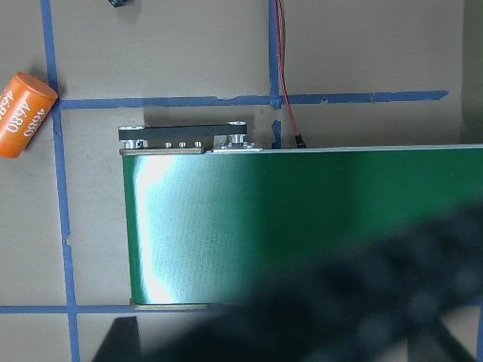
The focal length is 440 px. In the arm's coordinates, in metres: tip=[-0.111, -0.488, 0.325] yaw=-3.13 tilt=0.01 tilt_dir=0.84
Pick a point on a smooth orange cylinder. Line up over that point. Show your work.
Smooth orange cylinder: pixel (26, 101)
Spot straight below the gripper: (251, 193)
Gap right in the image ≈ -0.223 m
Gap up in the image ≈ 0.092 m
Image right, in the arm's axes = (cos(yaw), sin(yaw)) = (cos(-3.13), sin(-3.13)) = (-1.000, -0.012)
Image up, in the arm's axes = (-sin(yaw), cos(yaw)) = (0.012, -1.000)
Move = gap right × image right + gap up × image up = -0.223 × (-1.000, -0.012) + 0.092 × (0.012, -1.000) = (0.224, -0.089) m
Goal = tip + move = (-0.111, -0.488) + (0.224, -0.089) = (0.113, -0.577) m
Distance to move = √(0.224² + (-0.089)²) = 0.241 m
Already lined up (within 0.02 m)? 0.241 ≥ 0.02, so no
